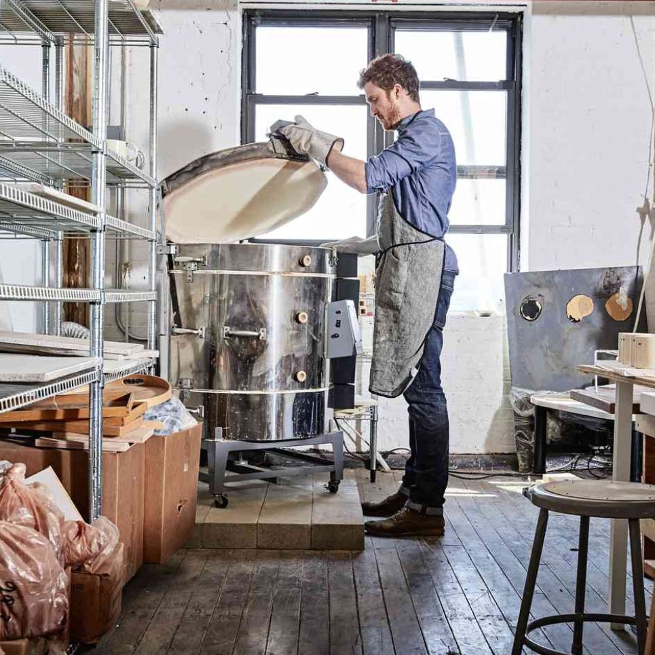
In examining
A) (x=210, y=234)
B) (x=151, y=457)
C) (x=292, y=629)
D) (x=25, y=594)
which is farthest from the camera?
(x=210, y=234)

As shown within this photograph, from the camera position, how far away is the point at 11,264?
3495 mm

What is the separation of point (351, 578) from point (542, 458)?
5.79 feet

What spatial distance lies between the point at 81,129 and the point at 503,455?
9.63 feet

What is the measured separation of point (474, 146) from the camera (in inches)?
167

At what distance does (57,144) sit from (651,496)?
66.7 inches

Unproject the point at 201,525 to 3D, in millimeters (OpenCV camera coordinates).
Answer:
(-429, 678, 2682)

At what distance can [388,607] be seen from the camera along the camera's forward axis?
2.17m

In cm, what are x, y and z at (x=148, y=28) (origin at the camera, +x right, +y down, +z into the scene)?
(-61, -102, 266)

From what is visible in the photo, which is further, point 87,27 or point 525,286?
point 525,286

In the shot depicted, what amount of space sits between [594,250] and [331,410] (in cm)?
175

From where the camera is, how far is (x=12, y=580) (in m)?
1.46

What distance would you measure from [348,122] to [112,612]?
304cm

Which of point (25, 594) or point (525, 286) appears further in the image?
point (525, 286)

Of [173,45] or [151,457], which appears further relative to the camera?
[173,45]

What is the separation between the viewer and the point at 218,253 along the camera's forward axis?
2906 millimetres

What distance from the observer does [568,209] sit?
4074 mm

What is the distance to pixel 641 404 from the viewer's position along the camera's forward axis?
189cm

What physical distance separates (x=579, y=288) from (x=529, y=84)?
111 centimetres

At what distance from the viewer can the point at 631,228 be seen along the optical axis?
161 inches

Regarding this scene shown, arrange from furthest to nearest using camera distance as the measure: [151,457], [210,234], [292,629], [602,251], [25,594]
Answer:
[602,251], [210,234], [151,457], [292,629], [25,594]

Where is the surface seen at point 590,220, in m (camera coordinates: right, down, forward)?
(1.37, -0.56, 4.08)

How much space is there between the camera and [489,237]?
430cm
